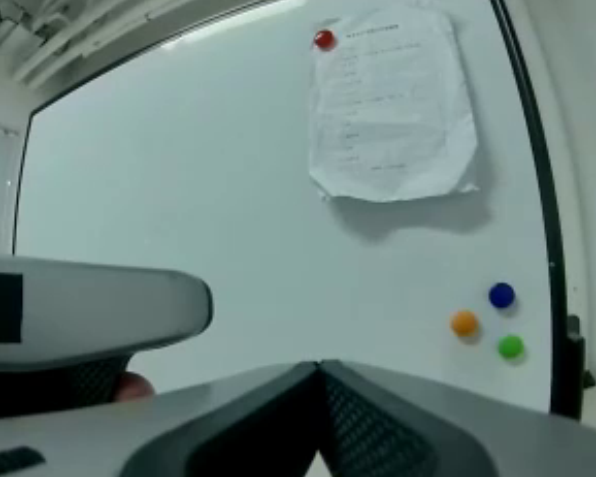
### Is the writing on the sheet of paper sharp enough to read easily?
No, it's too blurry

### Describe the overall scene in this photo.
A dark-framed board fills most of the view, with a wrinkled sheet of printed paper fixed near its top and a few round, colourful magnets lower down. Grey and black gripper parts reach in from the bottom and left, and pipes can be seen near the ceiling at the upper left.

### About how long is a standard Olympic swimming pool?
50 metres

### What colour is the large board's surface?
White

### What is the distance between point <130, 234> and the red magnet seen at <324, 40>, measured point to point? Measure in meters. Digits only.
0.456

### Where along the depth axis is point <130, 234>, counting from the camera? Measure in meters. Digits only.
0.523

